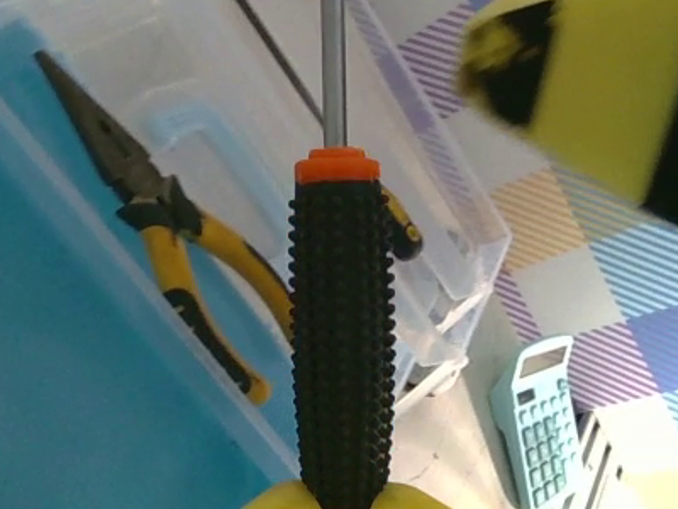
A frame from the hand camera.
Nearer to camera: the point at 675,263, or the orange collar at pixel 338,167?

The nearer one is the orange collar at pixel 338,167.

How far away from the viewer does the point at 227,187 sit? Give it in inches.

I'd estimate 16.7 inches.

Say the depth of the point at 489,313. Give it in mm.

Roughly 621 millimetres from the viewpoint.

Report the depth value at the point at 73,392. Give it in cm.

Somewhere near 30.4 centimetres.

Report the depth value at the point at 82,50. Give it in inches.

Maybe 14.8 inches.

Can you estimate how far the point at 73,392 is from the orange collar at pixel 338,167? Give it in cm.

About 26.3 centimetres.

